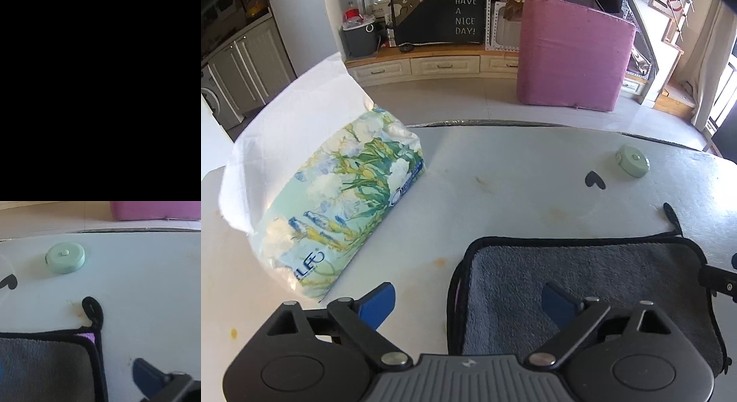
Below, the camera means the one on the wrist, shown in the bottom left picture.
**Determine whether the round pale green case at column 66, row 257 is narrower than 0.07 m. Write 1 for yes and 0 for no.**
1

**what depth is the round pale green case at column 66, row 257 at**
About 282 mm.

